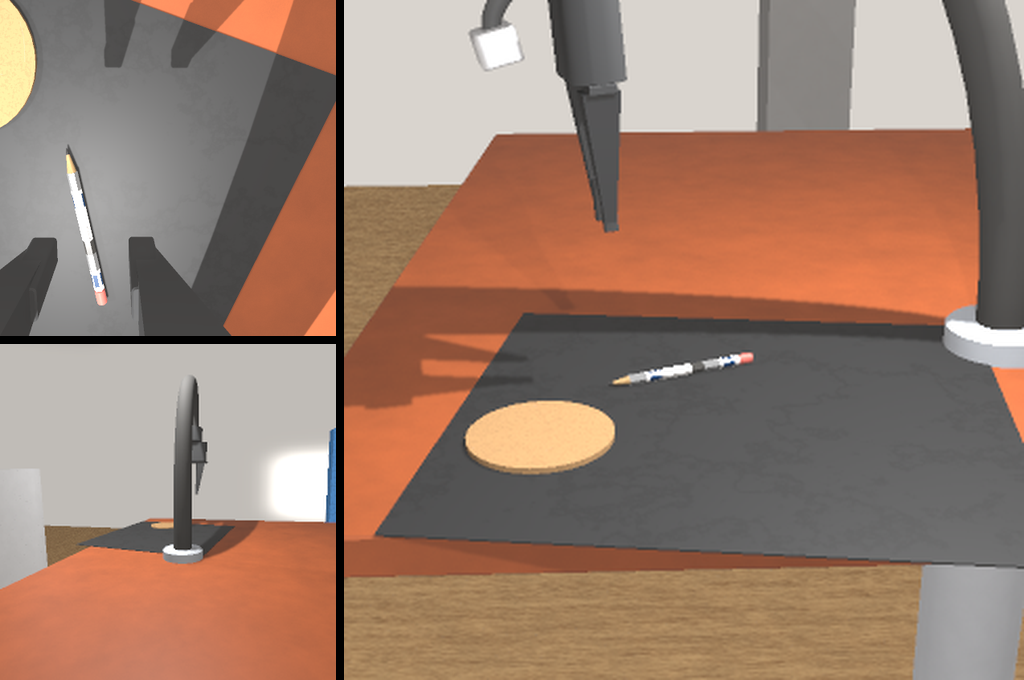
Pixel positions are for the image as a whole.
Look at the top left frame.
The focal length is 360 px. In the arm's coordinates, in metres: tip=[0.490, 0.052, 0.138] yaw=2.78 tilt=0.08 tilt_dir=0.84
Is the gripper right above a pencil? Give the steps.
Pencil: at (85, 230)
Spot straight below the gripper: (110, 158)
Error right in the image ~ -0.018 m
Error up in the image ~ -0.049 m
Image right, in the arm's axes = (cos(yaw), sin(yaw)) = (cos(2.78), sin(2.78)) = (-0.935, 0.354)
Image up, in the arm's axes = (-sin(yaw), cos(yaw)) = (-0.354, -0.935)
Move = error right * image right + error up * image up = -0.018 * (-0.935, 0.354) + (-0.049) * (-0.354, -0.935) = (0.034, 0.039) m
New position = tip + move = (0.490, 0.052) + (0.034, 0.039) = (0.524, 0.091) m
Distance to move = sqrt(0.034**2 + 0.039**2) = 0.052 m
Lined up (within 0.02 m)? 0.052 >= 0.02, so no
